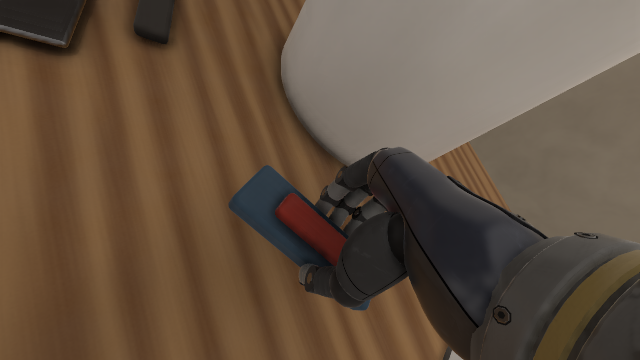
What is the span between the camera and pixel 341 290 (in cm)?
11.5

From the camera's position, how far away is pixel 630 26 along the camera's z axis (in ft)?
0.60

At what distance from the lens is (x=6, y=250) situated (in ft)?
0.54

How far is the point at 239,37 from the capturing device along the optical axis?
14.80 inches

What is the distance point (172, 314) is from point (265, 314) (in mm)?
83

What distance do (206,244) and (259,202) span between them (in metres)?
0.10

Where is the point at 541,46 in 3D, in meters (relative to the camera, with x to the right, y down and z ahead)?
(0.192, -0.115, 0.198)

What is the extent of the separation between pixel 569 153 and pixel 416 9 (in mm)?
2303

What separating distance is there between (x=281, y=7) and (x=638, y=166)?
2374 millimetres

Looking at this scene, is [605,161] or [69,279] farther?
[605,161]

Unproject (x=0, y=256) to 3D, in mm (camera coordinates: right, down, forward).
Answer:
(-224, 54, 160)

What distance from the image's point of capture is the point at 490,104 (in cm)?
25.3

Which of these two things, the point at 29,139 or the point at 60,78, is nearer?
the point at 29,139

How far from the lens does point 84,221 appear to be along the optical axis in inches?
7.49

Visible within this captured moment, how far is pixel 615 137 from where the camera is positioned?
1.52 m

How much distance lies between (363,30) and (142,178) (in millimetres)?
273

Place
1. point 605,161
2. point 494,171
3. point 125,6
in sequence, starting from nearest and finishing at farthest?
point 125,6 < point 605,161 < point 494,171

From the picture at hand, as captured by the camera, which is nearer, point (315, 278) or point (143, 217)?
point (315, 278)

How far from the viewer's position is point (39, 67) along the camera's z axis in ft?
0.71

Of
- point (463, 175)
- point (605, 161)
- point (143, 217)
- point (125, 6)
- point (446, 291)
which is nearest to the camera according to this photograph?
point (446, 291)

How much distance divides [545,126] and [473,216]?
2.43m

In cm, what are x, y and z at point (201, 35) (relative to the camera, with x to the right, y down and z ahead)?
(-17.4, -21.2, 33.5)

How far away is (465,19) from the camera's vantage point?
0.20 metres
